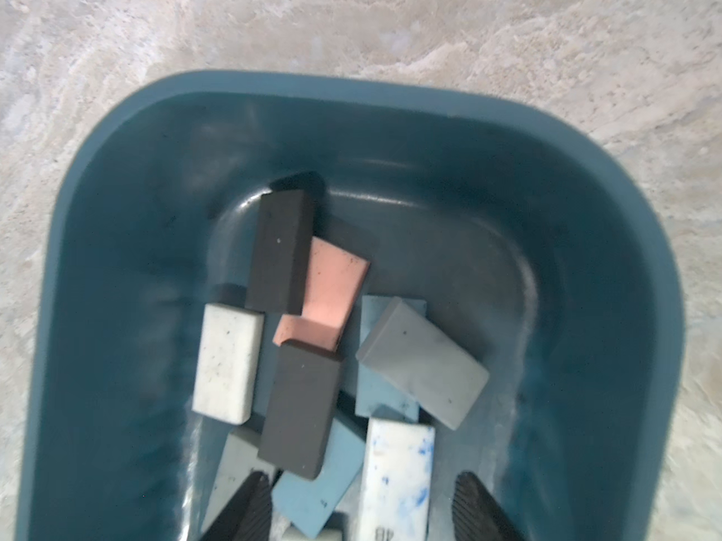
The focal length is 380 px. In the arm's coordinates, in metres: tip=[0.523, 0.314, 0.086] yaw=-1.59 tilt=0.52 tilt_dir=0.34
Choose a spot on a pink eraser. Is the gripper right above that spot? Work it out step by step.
Pink eraser: pixel (335, 287)
Where the gripper would land: (391, 428)
Gap right in the picture ≈ -0.022 m
Gap up in the picture ≈ 0.049 m
Picture right, in the arm's axes = (cos(yaw), sin(yaw)) = (cos(-1.59), sin(-1.59)) = (-0.019, -1.000)
Picture up, in the arm's axes = (-sin(yaw), cos(yaw)) = (1.000, -0.019)
Move = gap right × picture right + gap up × picture up = -0.022 × (-0.019, -1.000) + 0.049 × (1.000, -0.019) = (0.049, 0.021) m
Goal = tip + move = (0.523, 0.314) + (0.049, 0.021) = (0.572, 0.335) m
Distance to move = √(0.049² + 0.021²) = 0.053 m
Lined up (within 0.02 m)? 0.053 ≥ 0.02, so no
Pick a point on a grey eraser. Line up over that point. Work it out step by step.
Grey eraser: pixel (420, 376)
Where the gripper would land: (391, 428)
Gap right in the picture ≈ 0.012 m
Gap up in the picture ≈ 0.020 m
Picture right, in the arm's axes = (cos(yaw), sin(yaw)) = (cos(-1.59), sin(-1.59)) = (-0.019, -1.000)
Picture up, in the arm's axes = (-sin(yaw), cos(yaw)) = (1.000, -0.019)
Move = gap right × picture right + gap up × picture up = 0.012 × (-0.019, -1.000) + 0.020 × (1.000, -0.019) = (0.020, -0.012) m
Goal = tip + move = (0.523, 0.314) + (0.020, -0.012) = (0.543, 0.302) m
Distance to move = √(0.020² + (-0.012)²) = 0.023 m
Lined up before moving (within 0.02 m)? 0.023 ≥ 0.02, so no
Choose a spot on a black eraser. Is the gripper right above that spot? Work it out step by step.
Black eraser: pixel (284, 252)
Where the gripper would land: (391, 428)
Gap right in the picture ≈ -0.040 m
Gap up in the picture ≈ 0.061 m
Picture right, in the arm's axes = (cos(yaw), sin(yaw)) = (cos(-1.59), sin(-1.59)) = (-0.019, -1.000)
Picture up, in the arm's axes = (-sin(yaw), cos(yaw)) = (1.000, -0.019)
Move = gap right × picture right + gap up × picture up = -0.040 × (-0.019, -1.000) + 0.061 × (1.000, -0.019) = (0.062, 0.039) m
Goal = tip + move = (0.523, 0.314) + (0.062, 0.039) = (0.585, 0.353) m
Distance to move = √(0.062² + 0.039²) = 0.073 m
Lined up (within 0.02 m)? 0.073 ≥ 0.02, so no
